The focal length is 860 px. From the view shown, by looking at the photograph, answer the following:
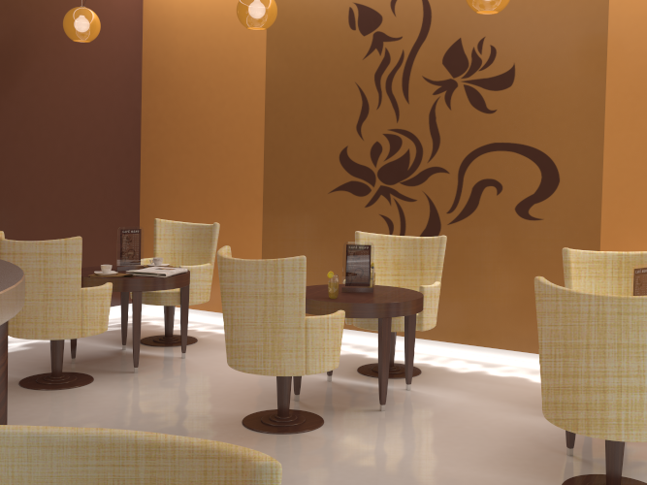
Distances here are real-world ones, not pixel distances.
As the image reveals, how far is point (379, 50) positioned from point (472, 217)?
163 centimetres

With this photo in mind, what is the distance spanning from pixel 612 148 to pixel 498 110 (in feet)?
3.12

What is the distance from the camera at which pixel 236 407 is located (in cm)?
541

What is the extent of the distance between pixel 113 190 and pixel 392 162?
2886 mm

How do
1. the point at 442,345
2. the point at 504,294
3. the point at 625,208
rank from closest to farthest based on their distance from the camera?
1. the point at 625,208
2. the point at 504,294
3. the point at 442,345

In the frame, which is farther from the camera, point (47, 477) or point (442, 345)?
point (442, 345)

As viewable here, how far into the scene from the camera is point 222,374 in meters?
6.25

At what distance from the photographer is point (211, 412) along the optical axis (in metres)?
5.29

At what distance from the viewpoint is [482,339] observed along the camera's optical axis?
22.5ft

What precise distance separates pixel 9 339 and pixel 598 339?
5.33 metres

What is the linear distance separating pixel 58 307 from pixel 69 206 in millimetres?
2550

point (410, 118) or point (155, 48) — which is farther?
point (155, 48)

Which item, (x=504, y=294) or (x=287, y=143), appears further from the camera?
(x=287, y=143)

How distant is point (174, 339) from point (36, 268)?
199 centimetres

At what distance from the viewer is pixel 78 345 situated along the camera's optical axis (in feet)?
23.5

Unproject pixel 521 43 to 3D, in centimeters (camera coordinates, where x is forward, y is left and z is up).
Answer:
(653, -153, 154)

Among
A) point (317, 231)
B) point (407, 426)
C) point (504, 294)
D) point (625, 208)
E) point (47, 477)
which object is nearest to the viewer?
point (47, 477)

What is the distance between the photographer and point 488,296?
22.3 ft

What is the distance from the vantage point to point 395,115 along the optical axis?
23.5 feet

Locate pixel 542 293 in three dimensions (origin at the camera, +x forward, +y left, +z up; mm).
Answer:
(3843, -989, -230)

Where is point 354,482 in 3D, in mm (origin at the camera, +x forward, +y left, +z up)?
(4148, -150, -1141)

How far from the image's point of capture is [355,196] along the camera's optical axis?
7.41 meters

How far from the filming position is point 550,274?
257 inches
